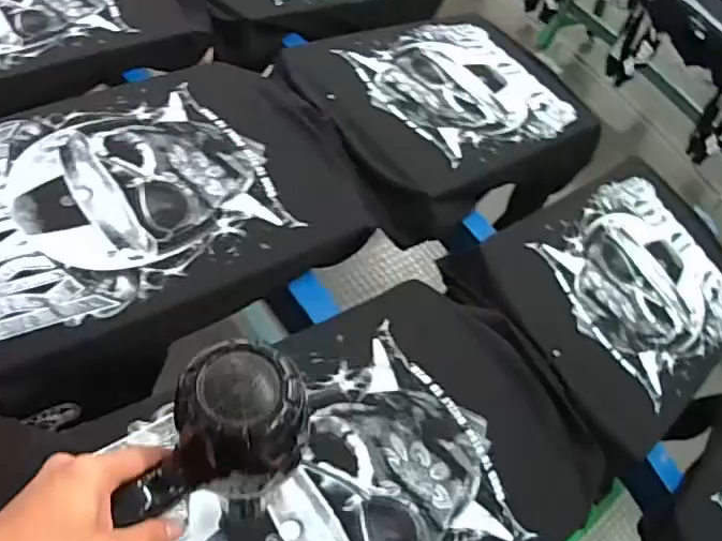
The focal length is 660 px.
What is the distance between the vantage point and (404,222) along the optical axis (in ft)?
3.403

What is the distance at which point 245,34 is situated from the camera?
127.6cm

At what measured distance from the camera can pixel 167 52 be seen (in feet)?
3.700

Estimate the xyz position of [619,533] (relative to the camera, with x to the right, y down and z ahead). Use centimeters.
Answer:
(88.7, 80.3, 188.9)

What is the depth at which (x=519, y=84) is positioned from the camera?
134.4cm

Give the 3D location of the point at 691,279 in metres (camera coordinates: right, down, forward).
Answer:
(0.649, 0.022, 1.153)

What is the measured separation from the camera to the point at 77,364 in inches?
27.37

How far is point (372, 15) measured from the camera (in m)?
1.416

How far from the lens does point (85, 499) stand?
330 millimetres

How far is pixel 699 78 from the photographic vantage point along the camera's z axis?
2.533m

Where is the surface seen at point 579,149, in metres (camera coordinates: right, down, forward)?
(0.496, -0.249, 1.381)

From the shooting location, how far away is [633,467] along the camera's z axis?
35.63 inches
